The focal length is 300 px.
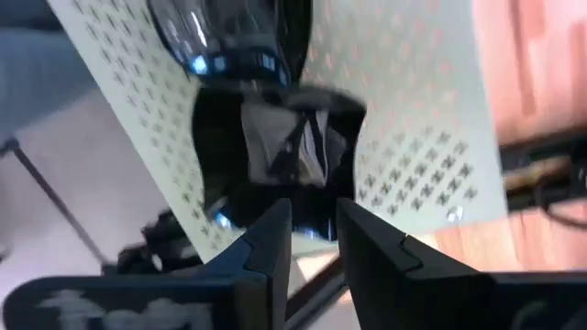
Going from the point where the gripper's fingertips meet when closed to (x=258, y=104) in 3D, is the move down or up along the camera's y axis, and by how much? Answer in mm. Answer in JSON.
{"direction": "up", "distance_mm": 49}

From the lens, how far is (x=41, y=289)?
3.3 cm

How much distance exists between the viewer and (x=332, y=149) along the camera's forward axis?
0.152 meters

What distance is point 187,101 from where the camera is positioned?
0.199 metres

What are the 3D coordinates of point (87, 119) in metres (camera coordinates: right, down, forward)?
(-1.011, -0.214, 1.461)

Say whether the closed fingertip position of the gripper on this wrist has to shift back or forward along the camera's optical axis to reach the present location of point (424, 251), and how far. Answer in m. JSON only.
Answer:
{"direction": "back", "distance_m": 0.040}

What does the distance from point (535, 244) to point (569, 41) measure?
0.739 feet

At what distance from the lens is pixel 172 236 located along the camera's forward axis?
46.5cm

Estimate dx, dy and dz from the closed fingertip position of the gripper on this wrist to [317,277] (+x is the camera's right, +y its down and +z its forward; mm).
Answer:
(10, 76, 139)

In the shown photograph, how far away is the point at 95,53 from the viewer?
196 mm

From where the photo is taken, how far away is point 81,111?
4.752ft

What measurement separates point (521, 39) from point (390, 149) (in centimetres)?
20.1

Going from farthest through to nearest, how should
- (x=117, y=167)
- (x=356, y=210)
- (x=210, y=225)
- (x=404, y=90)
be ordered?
1. (x=117, y=167)
2. (x=210, y=225)
3. (x=404, y=90)
4. (x=356, y=210)

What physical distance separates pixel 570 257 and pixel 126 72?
49.3 cm

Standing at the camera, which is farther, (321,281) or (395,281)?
(321,281)

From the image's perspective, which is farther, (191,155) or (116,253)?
(116,253)

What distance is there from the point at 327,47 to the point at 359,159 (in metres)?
0.071

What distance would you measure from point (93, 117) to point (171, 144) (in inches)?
60.55

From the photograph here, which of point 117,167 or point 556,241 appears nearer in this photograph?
point 556,241

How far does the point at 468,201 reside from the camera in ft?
0.613

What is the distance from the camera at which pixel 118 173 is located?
156.1cm

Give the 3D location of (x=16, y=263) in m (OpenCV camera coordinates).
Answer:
(-1.973, 0.717, 2.113)

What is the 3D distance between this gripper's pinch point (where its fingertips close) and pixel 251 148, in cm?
6.6

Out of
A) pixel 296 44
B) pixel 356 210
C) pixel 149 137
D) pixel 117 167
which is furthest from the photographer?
pixel 117 167

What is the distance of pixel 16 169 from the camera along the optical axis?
5.639 ft

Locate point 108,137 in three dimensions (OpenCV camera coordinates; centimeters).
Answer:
(-91.8, -12.5, 148.0)

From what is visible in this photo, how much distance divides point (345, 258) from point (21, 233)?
2627 mm
